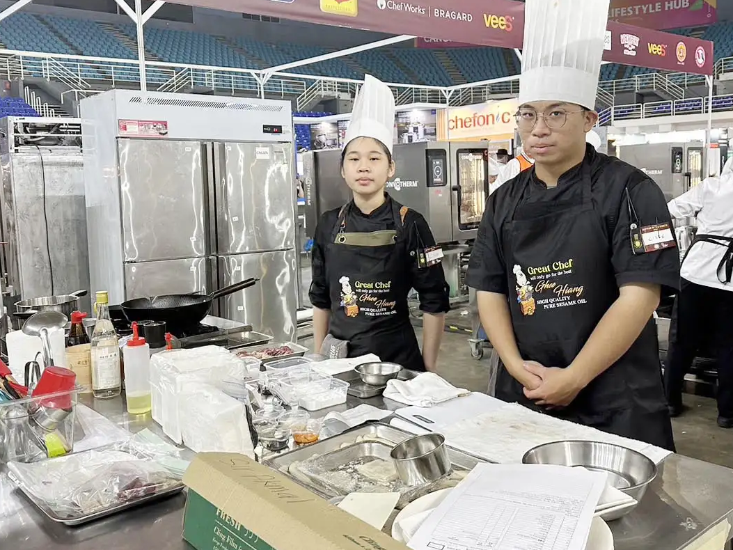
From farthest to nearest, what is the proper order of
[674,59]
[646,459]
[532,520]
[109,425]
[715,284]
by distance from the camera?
[674,59] > [715,284] > [109,425] > [646,459] > [532,520]

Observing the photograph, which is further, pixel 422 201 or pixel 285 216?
pixel 422 201

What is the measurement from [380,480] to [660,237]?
110 centimetres

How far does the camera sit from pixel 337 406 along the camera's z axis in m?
1.88

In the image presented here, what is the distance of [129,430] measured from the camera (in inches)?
69.2

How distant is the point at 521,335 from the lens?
221 centimetres

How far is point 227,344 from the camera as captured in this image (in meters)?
2.51

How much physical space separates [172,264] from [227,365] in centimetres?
319

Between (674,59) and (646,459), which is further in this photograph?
(674,59)

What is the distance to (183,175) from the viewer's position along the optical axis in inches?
191

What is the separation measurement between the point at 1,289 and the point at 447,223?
5203 mm

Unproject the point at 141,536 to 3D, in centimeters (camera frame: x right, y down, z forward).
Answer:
(-39, 46, 124)

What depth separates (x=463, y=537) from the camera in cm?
106

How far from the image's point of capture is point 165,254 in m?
4.80

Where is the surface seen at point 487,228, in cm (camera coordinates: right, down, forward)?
(40, -15, 227)

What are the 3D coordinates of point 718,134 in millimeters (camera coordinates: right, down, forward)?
(6140, -2463, 11982)

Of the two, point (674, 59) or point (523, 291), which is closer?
point (523, 291)

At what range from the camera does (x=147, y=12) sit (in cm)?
434

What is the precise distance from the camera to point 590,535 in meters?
1.11

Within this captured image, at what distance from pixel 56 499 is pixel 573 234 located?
4.92 feet

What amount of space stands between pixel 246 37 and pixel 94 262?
57.7 feet

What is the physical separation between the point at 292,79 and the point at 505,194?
19.1 m

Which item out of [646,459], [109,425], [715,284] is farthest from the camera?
[715,284]
